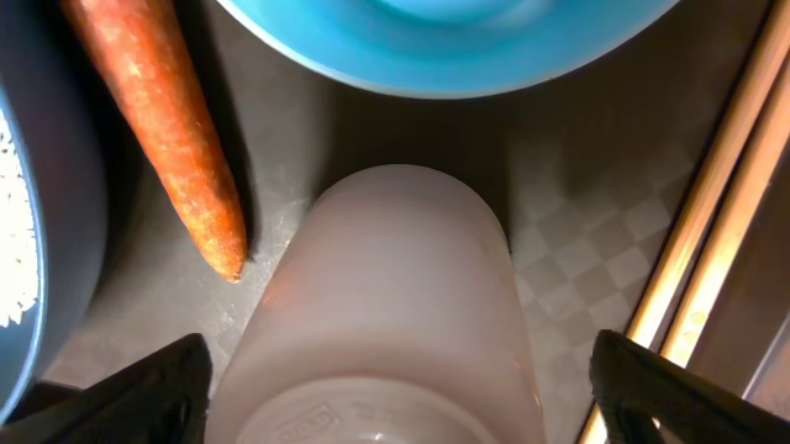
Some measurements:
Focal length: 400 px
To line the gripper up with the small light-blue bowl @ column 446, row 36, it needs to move 16 millimetres to the right.
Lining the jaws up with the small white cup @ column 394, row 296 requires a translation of 1 millimetre to the right and 29 millimetres up.
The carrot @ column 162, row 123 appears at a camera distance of 111 millimetres.
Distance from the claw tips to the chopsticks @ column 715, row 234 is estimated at 114 millimetres.
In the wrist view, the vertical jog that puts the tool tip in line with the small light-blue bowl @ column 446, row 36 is 72 millimetres up.
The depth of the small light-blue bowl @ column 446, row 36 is 115 millimetres.
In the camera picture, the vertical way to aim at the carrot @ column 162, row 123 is up.
